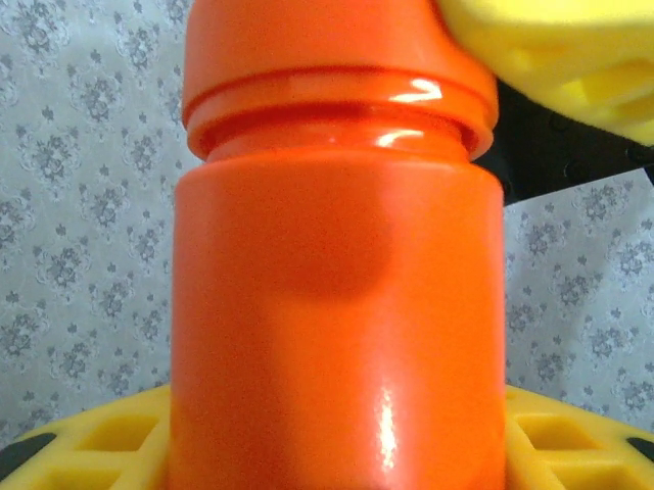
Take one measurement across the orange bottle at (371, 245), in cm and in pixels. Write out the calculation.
Physical size: about 4.7 cm
Edges: (175, 245), (501, 245)
Size in the image = 501 - 175 = 326 px
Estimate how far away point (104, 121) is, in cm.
48.2
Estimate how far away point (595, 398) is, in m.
0.59
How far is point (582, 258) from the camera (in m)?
0.56
